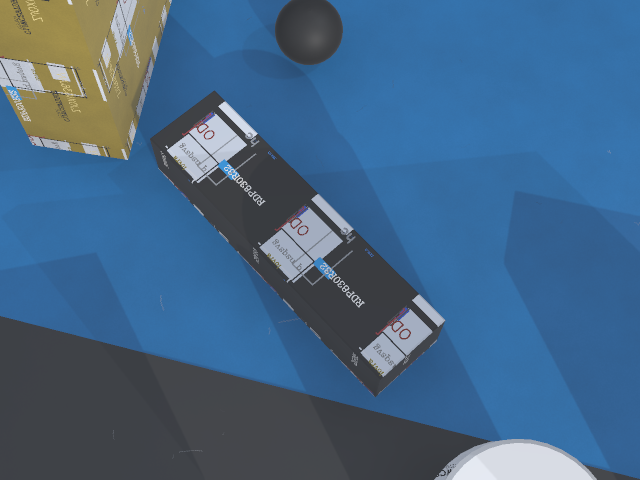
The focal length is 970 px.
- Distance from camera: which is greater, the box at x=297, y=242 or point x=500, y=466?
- It would be the box at x=297, y=242.
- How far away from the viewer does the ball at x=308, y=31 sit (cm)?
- Maybe 54.7 centimetres.
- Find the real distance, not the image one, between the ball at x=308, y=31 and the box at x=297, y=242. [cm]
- roughly 13.0 centimetres
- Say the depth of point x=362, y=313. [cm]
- Depth: 48.1 centimetres.
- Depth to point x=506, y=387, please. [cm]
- 50.6 centimetres.
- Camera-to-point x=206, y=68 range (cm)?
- Looks like 57.8 centimetres.
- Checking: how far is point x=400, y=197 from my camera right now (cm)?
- I'd estimate 54.7 centimetres.
